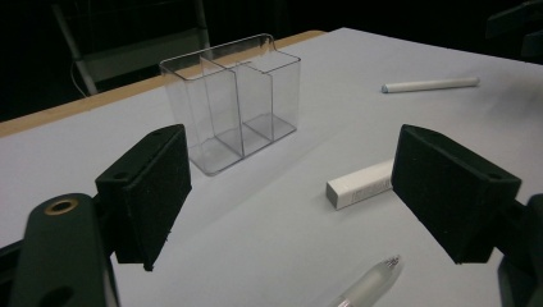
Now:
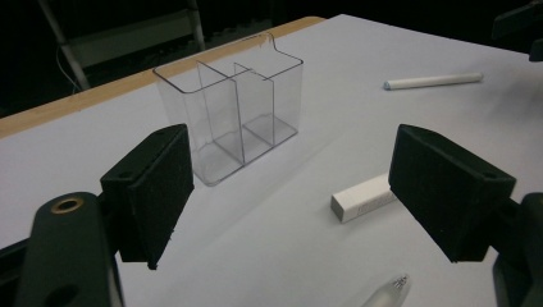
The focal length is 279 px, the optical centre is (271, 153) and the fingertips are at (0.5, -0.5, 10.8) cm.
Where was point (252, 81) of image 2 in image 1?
[253, 80]
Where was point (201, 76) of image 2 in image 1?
[204, 71]
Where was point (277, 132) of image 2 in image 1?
[276, 128]
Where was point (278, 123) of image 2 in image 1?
[277, 121]
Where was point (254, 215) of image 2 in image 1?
[251, 202]
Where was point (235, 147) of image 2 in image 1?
[235, 142]
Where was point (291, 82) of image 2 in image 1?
[289, 78]
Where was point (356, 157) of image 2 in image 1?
[353, 152]
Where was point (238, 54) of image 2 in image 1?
[239, 53]
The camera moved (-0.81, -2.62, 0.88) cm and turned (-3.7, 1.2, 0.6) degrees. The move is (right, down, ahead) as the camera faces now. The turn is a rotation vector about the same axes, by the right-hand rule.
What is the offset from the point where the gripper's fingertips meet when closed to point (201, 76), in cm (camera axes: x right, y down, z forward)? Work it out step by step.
In image 1: (204, 71)
Lens distortion: small
With the camera's turn undone = (204, 71) rotated by (3.7, -1.2, -0.6) degrees = (195, 51)
Disparity in y = 51 - 76 = -25 px
Pixels from centre = 51 - 153 = -102 px
Depth = (focal length * move down - pixels from centre * move ahead) / disparity = (279 * (-2.62) - (-102) * 0.88) / (-25) = (-730.98 - (-89.76)) / (-25) = -641.22 / (-25) = 25.6 cm
Right of the camera = (x - centre x) * depth / focal length = (201 - 271) * 25.6 / 279 = -6.4 cm
Down from the camera = (y - centre y) * depth / focal length = (76 - 153) * 25.6 / 279 = -7.1 cm
From the fingertips = (right, down, depth) - fingertips = (-6.4, -7.1, 25.6) - (0.5, -0.5, 10.8) = (-6.9, -6.6, 14.8) cm
Between the fingers? no
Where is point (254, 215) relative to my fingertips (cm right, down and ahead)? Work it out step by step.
In image 1: (251, 202)
Lens distortion: small
With the camera's turn undone = (251, 202) rotated by (3.7, -1.2, -0.6) degrees = (246, 184)
Disparity in y = 184 - 215 = -31 px
Pixels from centre = 184 - 153 = 31 px
Depth = (focal length * move down - pixels from centre * move ahead) / disparity = (279 * (-2.62) - 31 * 0.88) / (-31) = (-730.98 - 27.28) / (-31) = -758.26 / (-31) = 24.5 cm
Right of the camera = (x - centre x) * depth / focal length = (254 - 271) * 24.5 / 279 = -1.5 cm
Down from the camera = (y - centre y) * depth / focal length = (215 - 153) * 24.5 / 279 = 5.4 cm
From the fingertips = (right, down, depth) - fingertips = (-1.5, 5.4, 24.5) - (0.5, -0.5, 10.8) = (-2.0, 5.9, 13.7) cm
Between the fingers? no
